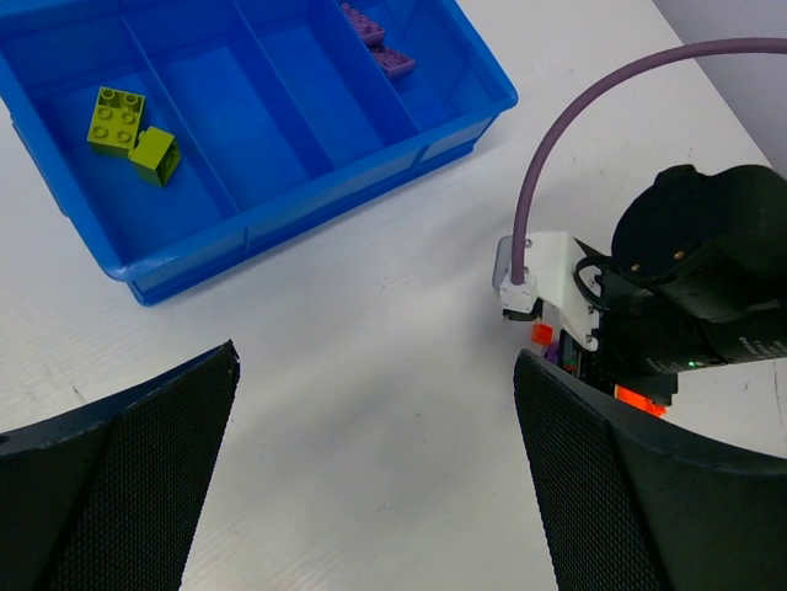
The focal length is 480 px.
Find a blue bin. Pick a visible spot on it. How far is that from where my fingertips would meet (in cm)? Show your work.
Where the fingertips would meet: pixel (372, 356), depth ≈ 14.9 cm
Blue bin: pixel (293, 129), depth ≈ 39.8 cm
Forward = object depth - fingertip depth = 39.8 - 14.9 = 24.9 cm
Right of the fingertips ≈ -7.6 cm
Down from the fingertips ≈ -15.7 cm
Total distance = √(forward² + right² + down²) = √(24.9² + (-7.6)² + (-15.7)²) = 30.4 cm
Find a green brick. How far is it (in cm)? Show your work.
Pixel: (116, 120)
Edge pixels: (108, 154), (123, 91)
Size in pixels = √((123 - 108)² + (154 - 91)²) = 65 px
True size ≈ 5.1 cm
Distance = focal length · true size / size in pixels = 480 · 5.1 / 65 = 37.7 cm
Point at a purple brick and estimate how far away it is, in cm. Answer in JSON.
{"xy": [397, 64], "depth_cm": 44.4}
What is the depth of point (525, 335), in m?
0.45
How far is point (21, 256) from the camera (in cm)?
34.1
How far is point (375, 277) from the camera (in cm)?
41.9
